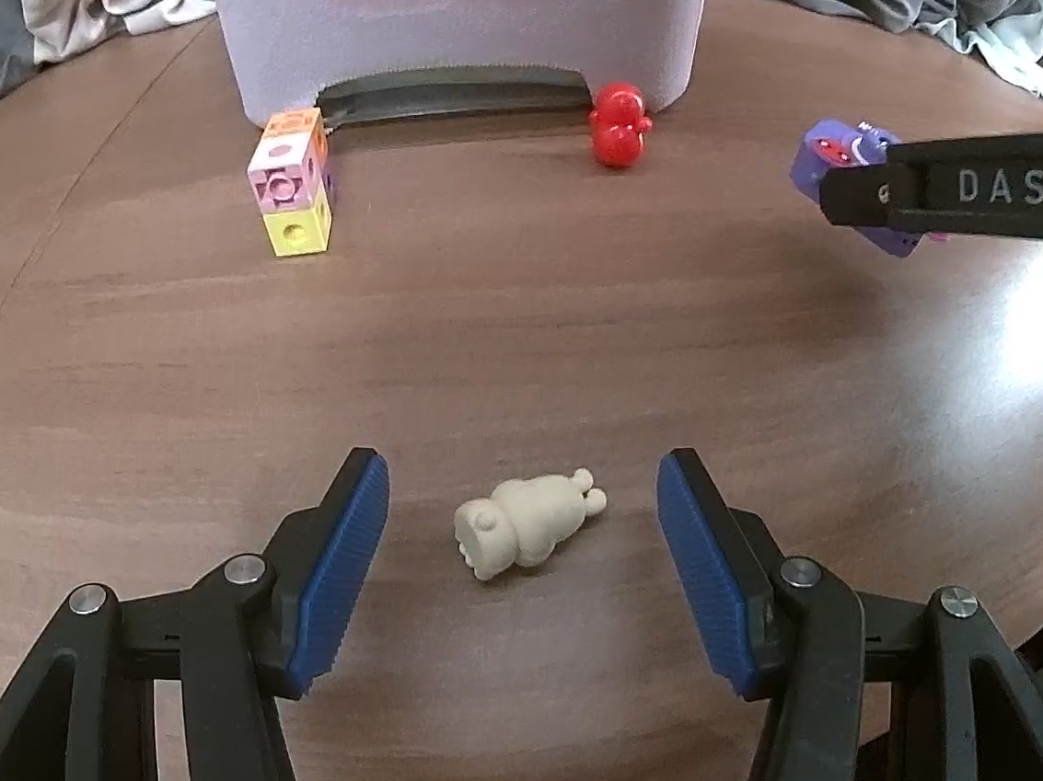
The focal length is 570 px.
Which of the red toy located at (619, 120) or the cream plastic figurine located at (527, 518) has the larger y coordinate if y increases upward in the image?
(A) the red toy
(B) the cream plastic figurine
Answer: (A)
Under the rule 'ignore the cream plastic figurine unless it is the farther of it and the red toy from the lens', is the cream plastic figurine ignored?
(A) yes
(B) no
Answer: (A)
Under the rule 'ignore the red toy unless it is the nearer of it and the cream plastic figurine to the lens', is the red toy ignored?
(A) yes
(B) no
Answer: (A)
